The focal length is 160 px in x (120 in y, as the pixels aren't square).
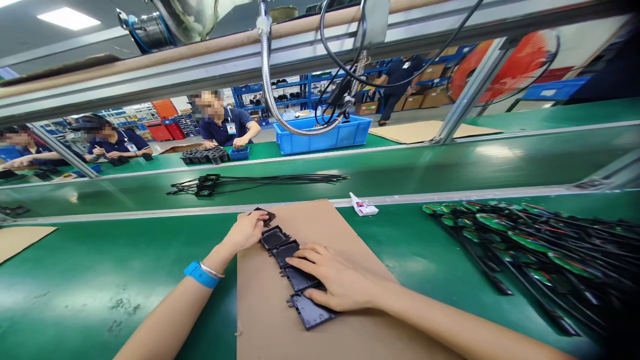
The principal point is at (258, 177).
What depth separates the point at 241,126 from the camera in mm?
1231

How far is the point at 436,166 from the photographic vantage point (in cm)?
85.9

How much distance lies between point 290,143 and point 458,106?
68.8 centimetres

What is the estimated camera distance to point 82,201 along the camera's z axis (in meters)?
1.39

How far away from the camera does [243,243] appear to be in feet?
1.03

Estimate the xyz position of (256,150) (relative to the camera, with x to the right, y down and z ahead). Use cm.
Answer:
(-1.3, -26.3, 113.9)

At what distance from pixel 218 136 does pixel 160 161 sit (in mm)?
693

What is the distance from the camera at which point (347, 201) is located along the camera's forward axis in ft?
1.56

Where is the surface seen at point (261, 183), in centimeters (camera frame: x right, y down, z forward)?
(1.4, 3.8, 66.2)

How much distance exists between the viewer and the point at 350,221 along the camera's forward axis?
0.41 meters

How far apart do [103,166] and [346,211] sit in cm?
176.1

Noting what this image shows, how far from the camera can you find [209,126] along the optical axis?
1.31 meters

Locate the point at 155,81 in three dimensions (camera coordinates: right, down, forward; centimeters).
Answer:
(-19.5, -24.1, 29.4)

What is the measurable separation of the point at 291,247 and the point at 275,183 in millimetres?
345

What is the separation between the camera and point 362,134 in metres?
0.83

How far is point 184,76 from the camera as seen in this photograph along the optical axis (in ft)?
0.94
